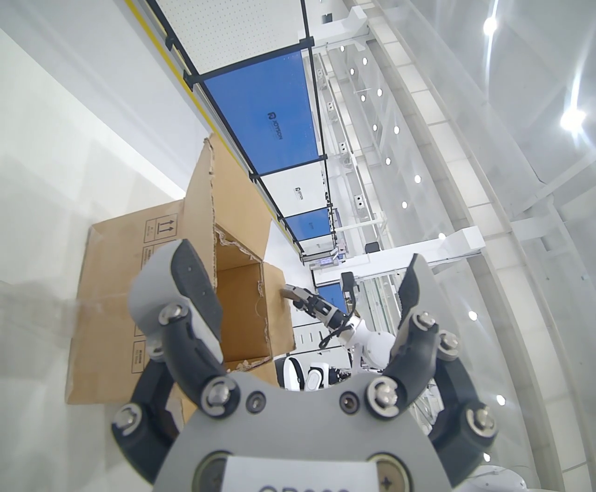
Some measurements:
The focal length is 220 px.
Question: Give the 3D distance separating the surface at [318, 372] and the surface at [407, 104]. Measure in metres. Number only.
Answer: 7.84

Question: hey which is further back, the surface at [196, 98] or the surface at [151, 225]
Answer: surface at [196, 98]

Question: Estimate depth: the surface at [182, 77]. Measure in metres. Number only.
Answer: 1.83

